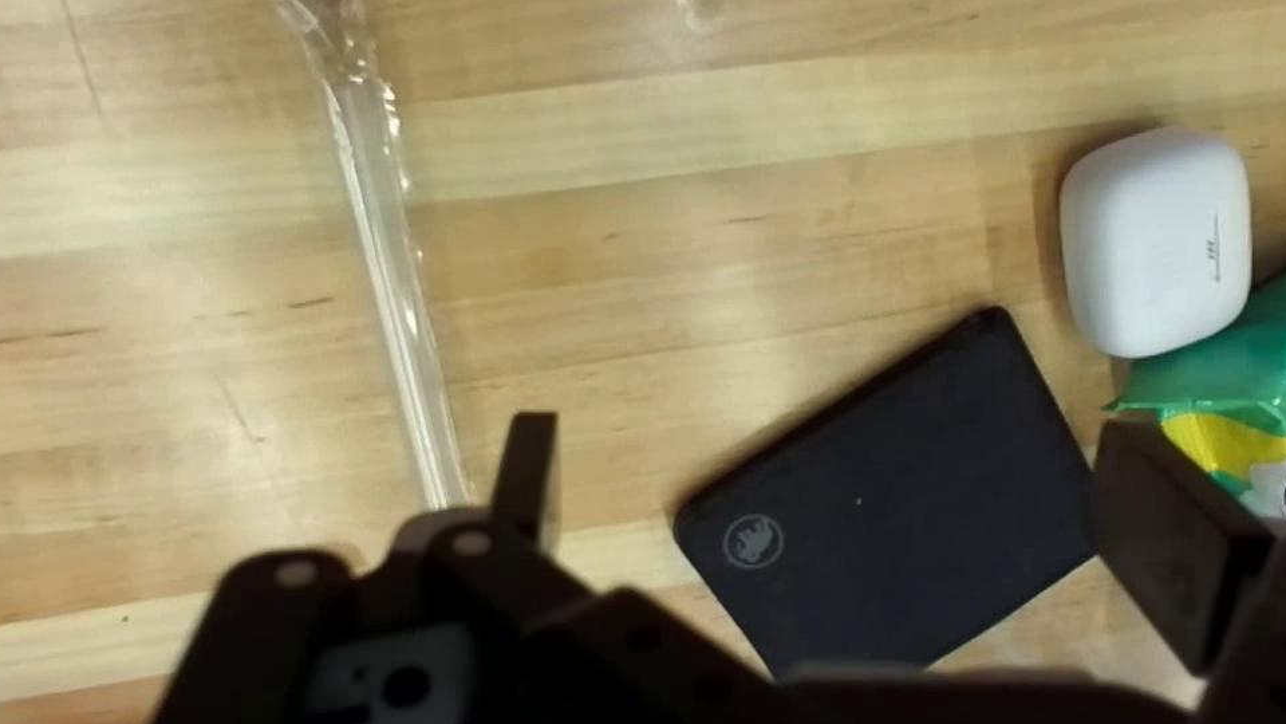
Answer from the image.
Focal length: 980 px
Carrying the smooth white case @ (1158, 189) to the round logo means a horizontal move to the left in the frame.
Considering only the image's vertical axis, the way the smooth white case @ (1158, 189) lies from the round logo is up.
